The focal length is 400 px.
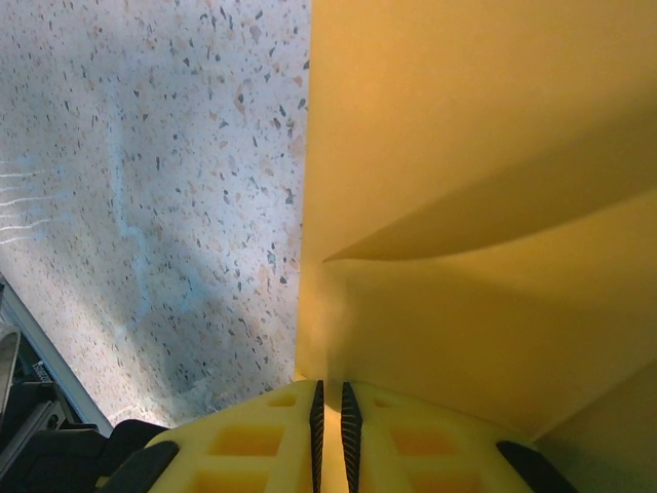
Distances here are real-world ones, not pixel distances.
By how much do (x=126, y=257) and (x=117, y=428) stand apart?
68 mm

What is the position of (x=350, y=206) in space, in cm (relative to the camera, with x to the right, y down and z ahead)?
(0.4, -0.8, 7.7)

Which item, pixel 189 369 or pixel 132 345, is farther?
pixel 132 345

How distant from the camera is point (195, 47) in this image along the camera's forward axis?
0.098m

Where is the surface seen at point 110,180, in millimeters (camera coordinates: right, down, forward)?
(-84, -27, 153)

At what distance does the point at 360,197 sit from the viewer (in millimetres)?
75

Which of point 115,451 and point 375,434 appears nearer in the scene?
point 375,434

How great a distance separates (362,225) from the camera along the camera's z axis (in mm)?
76

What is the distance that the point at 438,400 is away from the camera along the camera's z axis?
0.075m

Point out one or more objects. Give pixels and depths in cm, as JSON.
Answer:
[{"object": "folded paper", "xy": [462, 185], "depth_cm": 6.1}]

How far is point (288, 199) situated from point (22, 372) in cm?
38.8

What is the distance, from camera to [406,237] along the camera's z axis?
7.0cm

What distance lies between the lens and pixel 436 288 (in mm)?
69

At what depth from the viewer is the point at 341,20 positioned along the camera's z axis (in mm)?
68

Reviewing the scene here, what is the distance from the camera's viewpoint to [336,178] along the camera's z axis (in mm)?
77

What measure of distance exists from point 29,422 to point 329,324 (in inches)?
4.21

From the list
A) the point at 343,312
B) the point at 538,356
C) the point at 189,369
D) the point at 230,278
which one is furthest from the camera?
the point at 189,369

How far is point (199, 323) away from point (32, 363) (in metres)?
0.323
